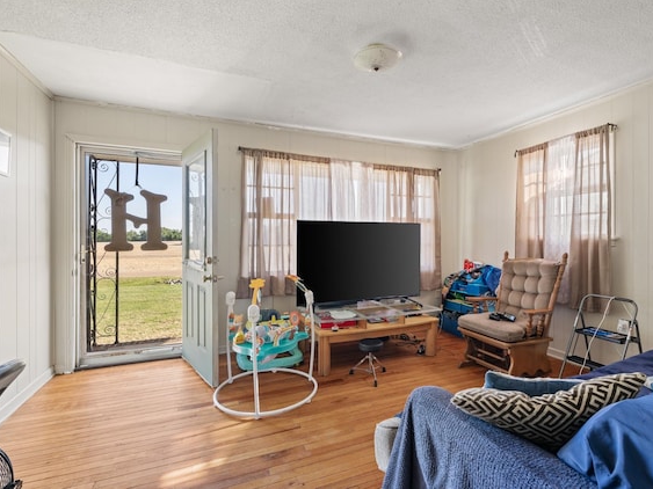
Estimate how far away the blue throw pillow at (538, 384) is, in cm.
110.2
